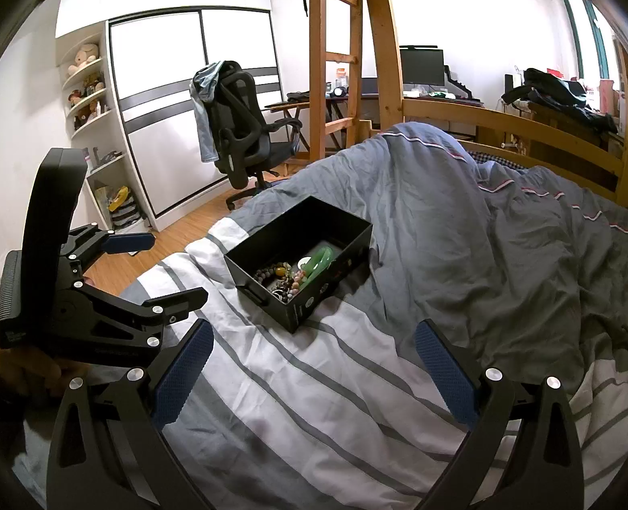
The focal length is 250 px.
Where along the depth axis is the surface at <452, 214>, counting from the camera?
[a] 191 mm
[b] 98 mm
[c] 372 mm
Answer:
[c] 372 mm
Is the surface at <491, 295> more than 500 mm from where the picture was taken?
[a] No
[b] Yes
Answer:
[a] No
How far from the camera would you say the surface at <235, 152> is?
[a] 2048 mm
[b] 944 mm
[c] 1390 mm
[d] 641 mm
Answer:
[c] 1390 mm
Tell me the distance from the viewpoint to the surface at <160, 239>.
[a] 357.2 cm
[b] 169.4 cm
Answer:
[b] 169.4 cm
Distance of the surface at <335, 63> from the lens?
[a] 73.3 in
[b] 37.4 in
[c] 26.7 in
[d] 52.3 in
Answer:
[a] 73.3 in
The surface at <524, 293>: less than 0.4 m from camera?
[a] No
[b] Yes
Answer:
[b] Yes
